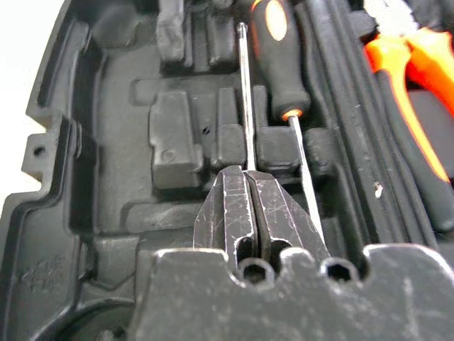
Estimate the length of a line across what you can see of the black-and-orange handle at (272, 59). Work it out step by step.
Actual size: about 2.1 cm
Endpoints: (258, 62), (299, 54)
Size in the image = sqrt((299 - 258)^2 + (62 - 54)^2) = 42 px
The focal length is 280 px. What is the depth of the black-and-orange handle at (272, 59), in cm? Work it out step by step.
Depth = focal length * actual size / size in the image = 280 * 2.1 / 42 = 14.0 cm
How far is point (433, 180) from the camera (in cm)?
11.4
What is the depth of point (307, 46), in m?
0.144
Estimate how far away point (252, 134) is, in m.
0.127
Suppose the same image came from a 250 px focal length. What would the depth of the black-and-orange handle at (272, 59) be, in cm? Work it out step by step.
Depth = focal length * actual size / size in the image = 250 * 2.1 / 42 = 12.5 cm
